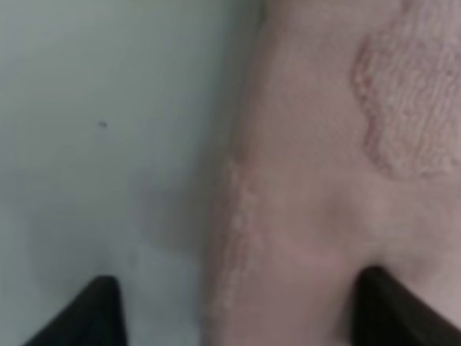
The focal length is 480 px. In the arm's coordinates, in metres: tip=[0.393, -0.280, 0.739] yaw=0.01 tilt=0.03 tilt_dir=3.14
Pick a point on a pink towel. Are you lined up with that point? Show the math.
Pink towel: at (354, 163)
Where the gripper would land: (239, 277)
Error right in the picture ≈ 0.023 m
Error up in the picture ≈ 0.034 m
Picture right, in the arm's axes = (cos(yaw), sin(yaw)) = (cos(0.01), sin(0.01)) = (1.000, 0.010)
Picture up, in the arm's axes = (-sin(yaw), cos(yaw)) = (-0.010, 1.000)
Move = error right * picture right + error up * picture up = 0.023 * (1.000, 0.010) + 0.034 * (-0.010, 1.000) = (0.023, 0.034) m
Goal = tip + move = (0.393, -0.280) + (0.023, 0.034) = (0.416, -0.246) m
Length of the move = sqrt(0.023^2 + 0.034^2) = 0.041 m
Lined up (within 0.02 m)? 0.041 >= 0.02, so no
